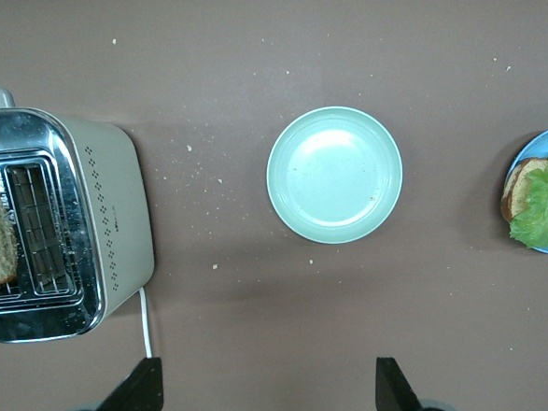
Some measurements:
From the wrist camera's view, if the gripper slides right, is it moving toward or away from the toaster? away from
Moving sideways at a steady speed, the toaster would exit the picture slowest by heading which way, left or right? right
